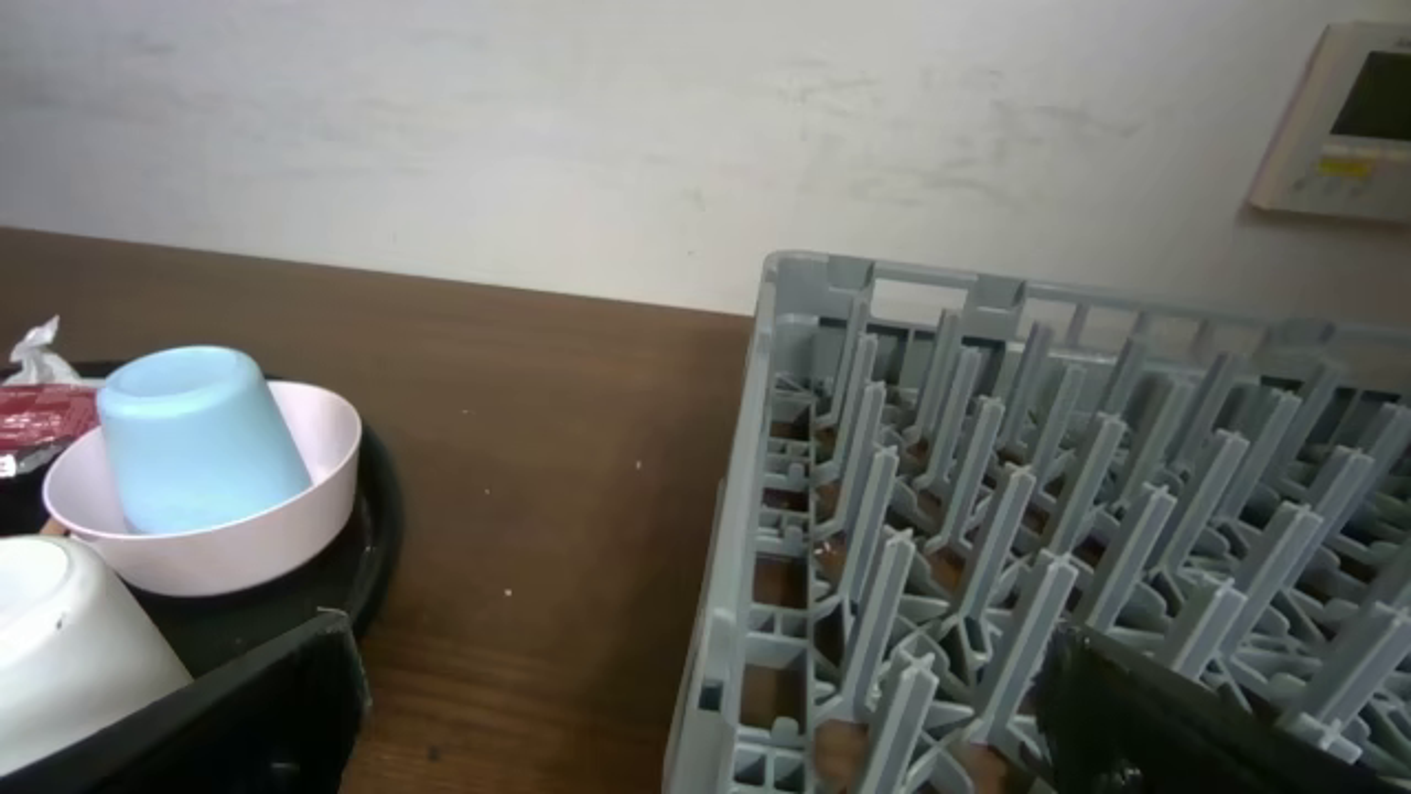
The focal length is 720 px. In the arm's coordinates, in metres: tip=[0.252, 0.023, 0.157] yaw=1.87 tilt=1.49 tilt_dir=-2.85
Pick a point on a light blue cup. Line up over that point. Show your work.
Light blue cup: pixel (203, 453)
Spot straight below the gripper: below the picture
Gap right in the picture ~ -0.191 m
Gap up in the picture ~ 0.168 m
Picture right, in the arm's axes = (cos(yaw), sin(yaw)) = (cos(1.87), sin(1.87)) = (-0.295, 0.956)
Picture up, in the arm's axes = (-sin(yaw), cos(yaw)) = (-0.956, -0.295)
Move = gap right * picture right + gap up * picture up = -0.191 * (-0.295, 0.956) + 0.168 * (-0.956, -0.295) = (-0.104, -0.232) m
Target = tip + move = (0.252, 0.023) + (-0.104, -0.232) = (0.148, -0.209) m
Distance to move = sqrt((-0.104)**2 + (-0.232)**2) = 0.254 m
Already lined up (within 0.02 m)? 0.254 >= 0.02, so no
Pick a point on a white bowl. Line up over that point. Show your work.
White bowl: pixel (212, 561)
Spot straight below the gripper: below the picture
Gap right in the picture ~ -0.183 m
Gap up in the picture ~ 0.144 m
Picture right, in the arm's axes = (cos(yaw), sin(yaw)) = (cos(1.87), sin(1.87)) = (-0.295, 0.956)
Picture up, in the arm's axes = (-sin(yaw), cos(yaw)) = (-0.956, -0.295)
Move = gap right * picture right + gap up * picture up = -0.183 * (-0.295, 0.956) + 0.144 * (-0.956, -0.295) = (-0.084, -0.217) m
Target = tip + move = (0.252, 0.023) + (-0.084, -0.217) = (0.168, -0.194) m
Distance to move = sqrt((-0.084)**2 + (-0.217)**2) = 0.233 m
Already lined up (within 0.02 m)? 0.233 >= 0.02, so no
